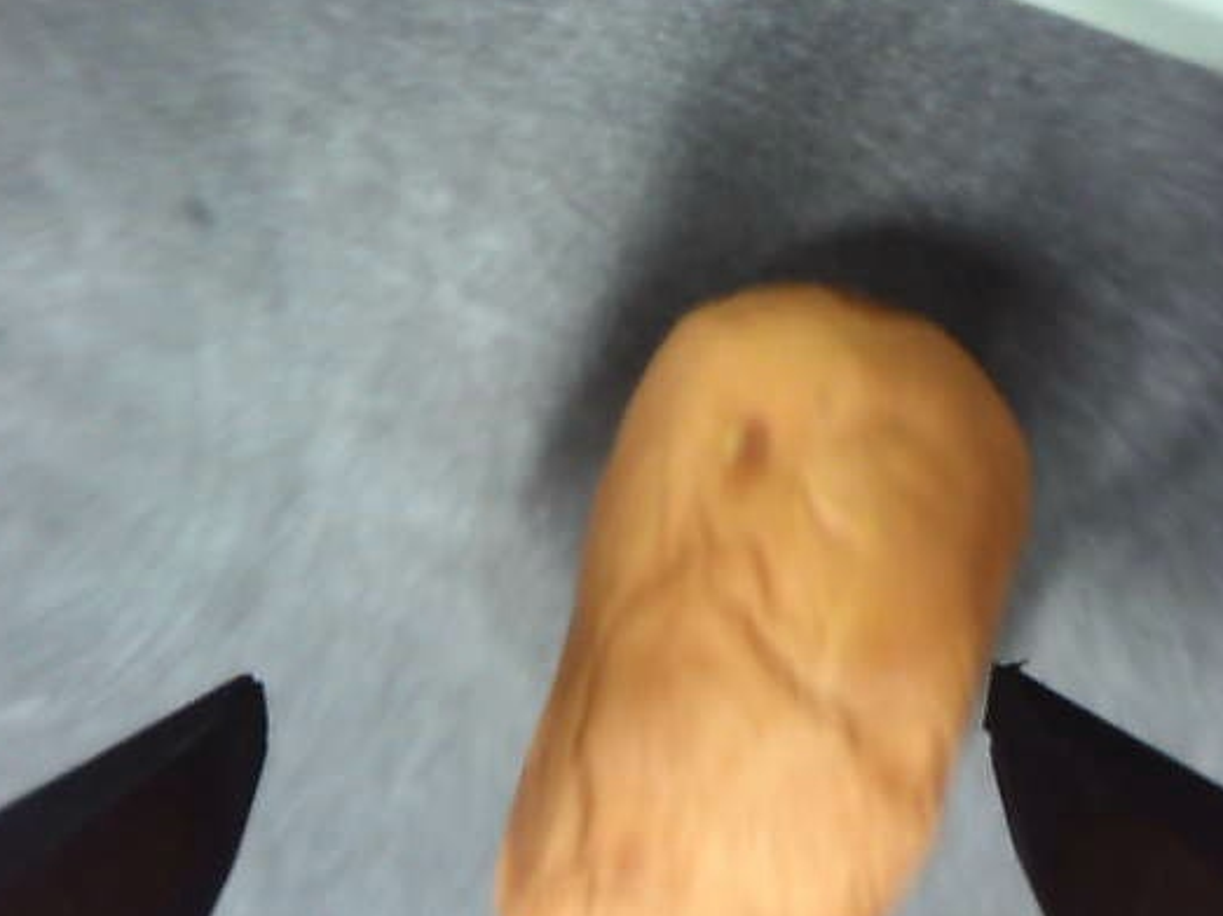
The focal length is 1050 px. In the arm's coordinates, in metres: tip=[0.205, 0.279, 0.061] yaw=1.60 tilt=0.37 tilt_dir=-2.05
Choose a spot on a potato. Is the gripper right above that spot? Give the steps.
Potato: pixel (783, 645)
Where the gripper would land: (634, 707)
Error right in the picture ≈ 0.018 m
Error up in the picture ≈ 0.013 m
Picture right, in the arm's axes = (cos(yaw), sin(yaw)) = (cos(1.60), sin(1.60)) = (-0.029, 1.000)
Picture up, in the arm's axes = (-sin(yaw), cos(yaw)) = (-1.000, -0.029)
Move = error right × picture right + error up × picture up = 0.018 × (-0.029, 1.000) + 0.013 × (-1.000, -0.029) = (-0.014, 0.018) m
New position = tip + move = (0.205, 0.279) + (-0.014, 0.018) = (0.191, 0.297) m
Distance to move = √((-0.014)² + 0.018²) = 0.023 m
Lined up (within 0.02 m)? 0.023 ≥ 0.02, so no
